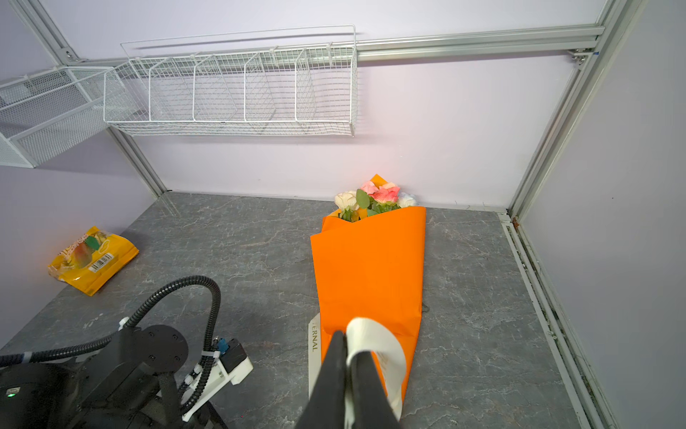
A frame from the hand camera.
Prompt: how far the point at (444,65) from the point at (586,144)
Use centimeters. Leave out the unit.
Response: 31.9

Prompt: What depth would a depth sensor at the camera report for the point at (586,144) (centimeters)? Leave out the unit.
Response: 48.1

Prompt: camera to the point at (392,320) longer than camera to the point at (389,249)?
Response: No

Prompt: Is the point at (308,175) nearer to the camera than the point at (510,281), or the other way round?
Response: point at (510,281)

Prompt: Is the point at (361,111) nearer to the point the photo was taken from than the point at (444,65)?
Response: No

Prompt: For the log: distance between the point at (361,111) and the point at (308,175) (centimeters)? Leave out the unit.
Response: 25.4

Prompt: How far is the point at (510,281) to the point at (392,320) (centimeters)? Leave out the unit.
Response: 28.3

